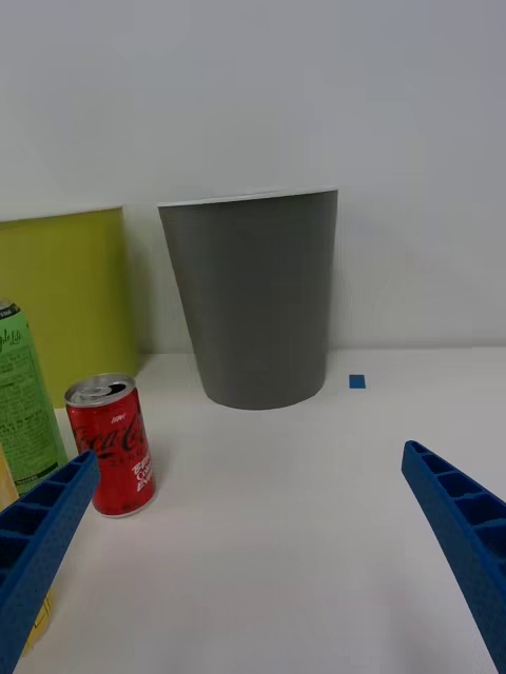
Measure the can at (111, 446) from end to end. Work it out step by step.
Actual size ≈ 11.3 cm
Endpoints: (97, 375), (125, 515)
Apparent size = √((125 − 97)² + (515 − 375)²) = 143 px
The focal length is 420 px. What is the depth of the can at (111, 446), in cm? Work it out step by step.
Distance = focal length × actual size ÷ apparent size = 420 × 11.3 ÷ 143 = 33.2 cm
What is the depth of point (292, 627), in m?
0.24
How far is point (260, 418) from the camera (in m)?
0.45
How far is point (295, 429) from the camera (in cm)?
42.8
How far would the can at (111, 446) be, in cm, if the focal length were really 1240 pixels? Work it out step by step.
Distance = focal length × actual size ÷ apparent size = 1240 × 11.3 ÷ 143 = 98.0 cm
